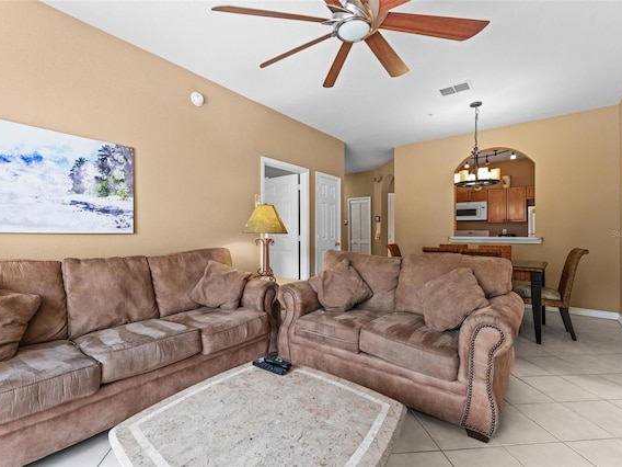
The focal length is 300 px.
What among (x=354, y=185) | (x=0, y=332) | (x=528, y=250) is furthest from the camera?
(x=354, y=185)

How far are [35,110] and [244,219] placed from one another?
2117 mm

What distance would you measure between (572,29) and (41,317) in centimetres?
439

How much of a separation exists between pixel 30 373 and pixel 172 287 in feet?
3.70

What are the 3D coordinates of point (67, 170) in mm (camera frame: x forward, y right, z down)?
(2248, -1866, -482)

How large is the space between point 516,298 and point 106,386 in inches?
101

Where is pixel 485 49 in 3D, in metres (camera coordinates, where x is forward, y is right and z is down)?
(2.77, 1.55, -1.64)

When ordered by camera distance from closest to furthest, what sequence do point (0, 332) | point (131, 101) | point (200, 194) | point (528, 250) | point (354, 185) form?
point (0, 332) < point (131, 101) < point (200, 194) < point (528, 250) < point (354, 185)

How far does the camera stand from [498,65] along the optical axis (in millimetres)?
3039

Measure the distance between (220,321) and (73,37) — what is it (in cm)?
247

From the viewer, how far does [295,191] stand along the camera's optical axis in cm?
471

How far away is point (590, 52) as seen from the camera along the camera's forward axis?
2.85m

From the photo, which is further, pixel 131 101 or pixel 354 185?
pixel 354 185

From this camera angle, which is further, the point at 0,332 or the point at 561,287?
the point at 561,287

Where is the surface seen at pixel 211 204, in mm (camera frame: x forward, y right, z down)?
(3343, -1112, -324)

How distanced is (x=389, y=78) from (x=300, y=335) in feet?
9.01

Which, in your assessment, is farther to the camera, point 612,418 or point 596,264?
point 596,264

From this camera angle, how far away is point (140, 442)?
1004 millimetres

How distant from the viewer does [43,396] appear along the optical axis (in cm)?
135

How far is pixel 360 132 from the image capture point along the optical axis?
5.02 m

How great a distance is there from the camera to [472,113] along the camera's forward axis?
424cm

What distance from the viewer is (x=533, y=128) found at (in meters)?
4.58

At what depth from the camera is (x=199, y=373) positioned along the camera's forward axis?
2.05 meters
